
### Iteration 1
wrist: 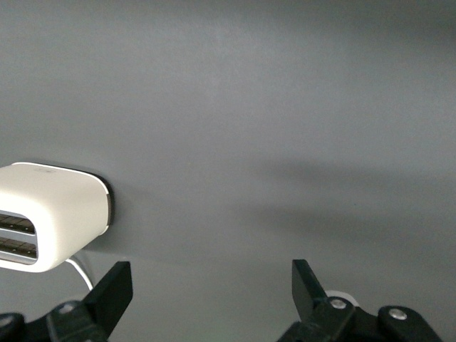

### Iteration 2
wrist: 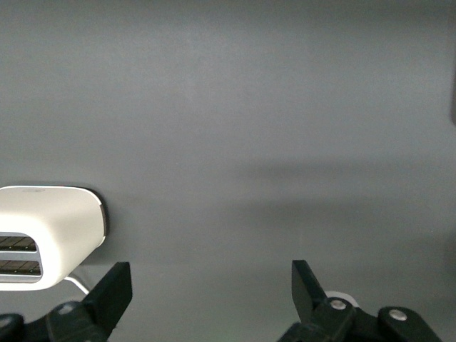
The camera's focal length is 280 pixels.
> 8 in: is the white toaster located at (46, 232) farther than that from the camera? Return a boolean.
True
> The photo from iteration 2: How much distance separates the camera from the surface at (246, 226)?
22.3 in.
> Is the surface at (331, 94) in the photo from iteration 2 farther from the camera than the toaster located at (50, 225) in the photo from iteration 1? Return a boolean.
True
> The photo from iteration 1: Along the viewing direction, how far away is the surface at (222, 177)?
20.2 in.
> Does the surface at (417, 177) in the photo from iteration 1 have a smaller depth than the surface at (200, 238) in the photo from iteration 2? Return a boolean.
True
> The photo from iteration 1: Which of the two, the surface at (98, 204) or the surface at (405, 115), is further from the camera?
The surface at (98, 204).
